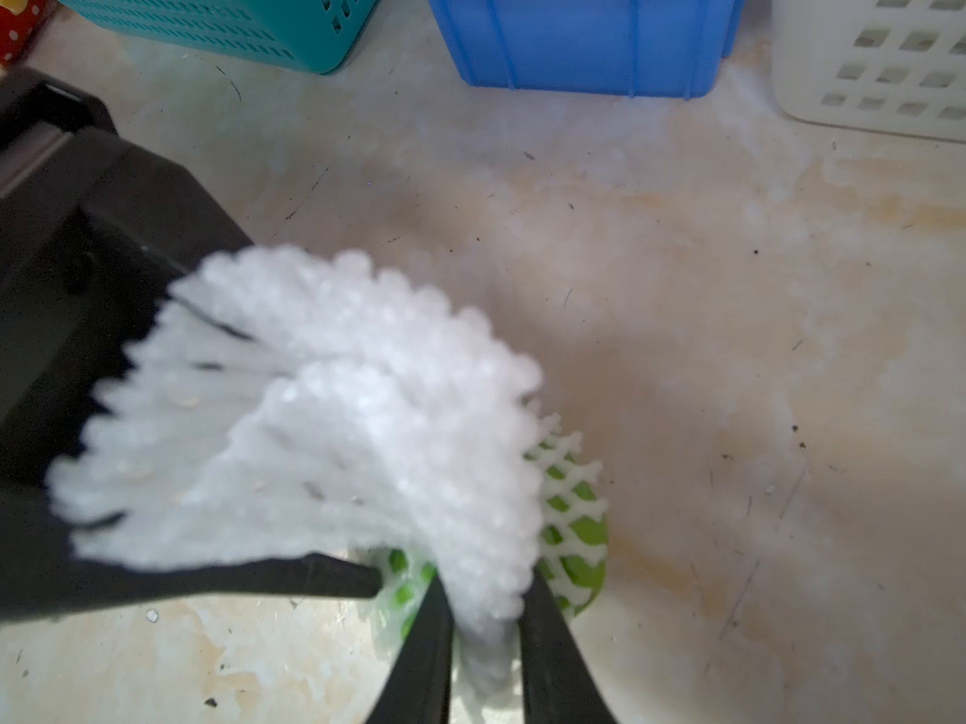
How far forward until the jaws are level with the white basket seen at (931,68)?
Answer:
Roughly 8.4 cm ahead of the tips.
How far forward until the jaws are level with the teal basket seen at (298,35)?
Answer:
Roughly 20.8 cm ahead of the tips.
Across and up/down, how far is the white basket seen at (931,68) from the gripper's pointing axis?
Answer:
Go 13.2 cm right and 10.6 cm up.
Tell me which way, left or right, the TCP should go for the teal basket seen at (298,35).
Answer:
From what I can see, left.
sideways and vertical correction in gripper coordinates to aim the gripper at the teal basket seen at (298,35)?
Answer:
It's 9.9 cm left and 13.6 cm up.
